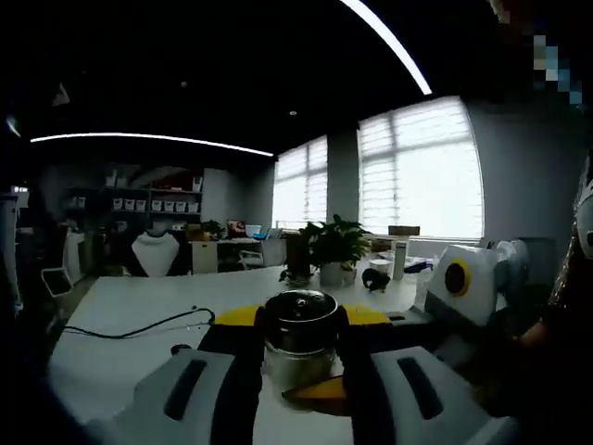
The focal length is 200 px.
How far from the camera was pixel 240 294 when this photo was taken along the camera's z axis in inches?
31.18

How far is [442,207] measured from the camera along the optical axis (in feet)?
6.09

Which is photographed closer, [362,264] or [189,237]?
[362,264]

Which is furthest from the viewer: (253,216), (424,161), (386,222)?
(253,216)

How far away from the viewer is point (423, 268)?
1.11 m

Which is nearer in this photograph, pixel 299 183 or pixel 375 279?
pixel 375 279

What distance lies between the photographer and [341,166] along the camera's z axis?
3003 mm

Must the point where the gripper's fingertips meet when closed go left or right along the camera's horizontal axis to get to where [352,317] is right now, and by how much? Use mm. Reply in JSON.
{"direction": "right", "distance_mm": 27}

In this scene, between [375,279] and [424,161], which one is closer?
[375,279]

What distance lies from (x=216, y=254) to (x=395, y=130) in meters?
3.18

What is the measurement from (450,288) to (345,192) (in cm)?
292.4

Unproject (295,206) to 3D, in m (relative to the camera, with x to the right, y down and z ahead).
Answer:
(-0.153, -0.306, 3.970)

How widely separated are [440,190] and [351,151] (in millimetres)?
1489

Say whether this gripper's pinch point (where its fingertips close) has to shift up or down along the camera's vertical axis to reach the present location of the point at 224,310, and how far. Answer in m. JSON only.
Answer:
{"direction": "down", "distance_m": 0.273}

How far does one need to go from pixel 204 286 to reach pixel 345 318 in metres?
0.95

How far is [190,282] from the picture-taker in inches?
34.03

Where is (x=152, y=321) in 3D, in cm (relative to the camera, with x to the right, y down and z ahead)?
(-47.3, 31.5, 41.6)

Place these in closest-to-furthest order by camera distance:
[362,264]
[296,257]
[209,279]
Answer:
[209,279], [296,257], [362,264]

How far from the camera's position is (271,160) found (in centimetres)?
471.4

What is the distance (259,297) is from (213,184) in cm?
490.5

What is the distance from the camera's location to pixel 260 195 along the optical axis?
501.9 centimetres

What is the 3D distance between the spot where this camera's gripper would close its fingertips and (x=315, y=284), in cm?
92.9

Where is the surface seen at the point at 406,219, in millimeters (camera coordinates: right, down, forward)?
(1314, -26, 2226)

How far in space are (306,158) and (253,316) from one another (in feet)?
12.74

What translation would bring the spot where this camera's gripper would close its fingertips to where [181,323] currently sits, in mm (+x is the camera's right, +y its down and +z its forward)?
(-375, 266, 334)

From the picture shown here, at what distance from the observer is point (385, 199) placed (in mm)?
2456

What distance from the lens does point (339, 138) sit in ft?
9.90
